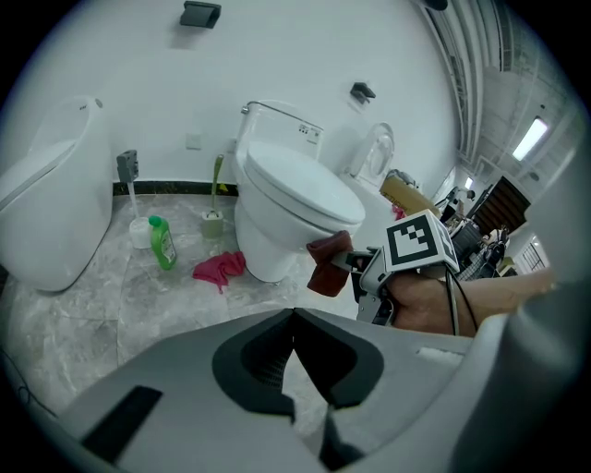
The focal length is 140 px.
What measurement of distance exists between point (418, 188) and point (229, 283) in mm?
1977

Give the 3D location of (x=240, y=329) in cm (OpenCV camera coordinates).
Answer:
(-3.1, 5.4, 7.1)

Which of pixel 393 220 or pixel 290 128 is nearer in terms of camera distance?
pixel 290 128

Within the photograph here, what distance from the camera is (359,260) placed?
19.9 centimetres

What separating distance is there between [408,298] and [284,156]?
18.00 inches

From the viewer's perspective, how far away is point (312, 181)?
1.046 feet

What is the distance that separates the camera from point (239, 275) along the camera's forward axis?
0.552 metres

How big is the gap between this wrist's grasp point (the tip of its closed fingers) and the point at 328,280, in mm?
181

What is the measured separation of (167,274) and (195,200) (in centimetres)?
55.5

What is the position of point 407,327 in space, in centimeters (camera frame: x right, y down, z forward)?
(13.8, 10.8, 12.2)

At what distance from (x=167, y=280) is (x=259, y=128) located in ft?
2.310

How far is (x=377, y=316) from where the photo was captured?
15.2 cm

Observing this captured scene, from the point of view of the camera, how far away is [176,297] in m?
0.381

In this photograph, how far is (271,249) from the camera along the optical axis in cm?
48.1

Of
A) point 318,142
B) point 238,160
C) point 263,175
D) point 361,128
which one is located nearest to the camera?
point 263,175

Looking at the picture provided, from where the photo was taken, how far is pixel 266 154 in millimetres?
344

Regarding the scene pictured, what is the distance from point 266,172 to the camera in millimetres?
254

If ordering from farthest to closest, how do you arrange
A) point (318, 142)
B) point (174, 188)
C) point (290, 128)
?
point (174, 188) → point (318, 142) → point (290, 128)

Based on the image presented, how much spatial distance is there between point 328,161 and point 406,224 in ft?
3.845

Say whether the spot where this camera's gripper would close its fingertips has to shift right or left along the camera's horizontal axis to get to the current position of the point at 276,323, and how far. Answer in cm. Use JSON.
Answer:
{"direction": "left", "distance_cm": 1.9}

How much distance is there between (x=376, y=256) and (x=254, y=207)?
10.80 inches

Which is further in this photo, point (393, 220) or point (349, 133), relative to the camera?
point (349, 133)

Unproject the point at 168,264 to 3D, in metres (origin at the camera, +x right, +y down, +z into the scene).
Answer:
(-0.477, 0.104, 0.424)

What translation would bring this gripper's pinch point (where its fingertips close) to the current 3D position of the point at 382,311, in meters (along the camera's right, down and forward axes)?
(0.109, 0.043, 0.041)

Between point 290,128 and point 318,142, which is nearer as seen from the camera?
point 290,128

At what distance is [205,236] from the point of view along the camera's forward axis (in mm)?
617

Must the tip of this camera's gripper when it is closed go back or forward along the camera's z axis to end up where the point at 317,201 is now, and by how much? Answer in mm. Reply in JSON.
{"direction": "forward", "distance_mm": 128}
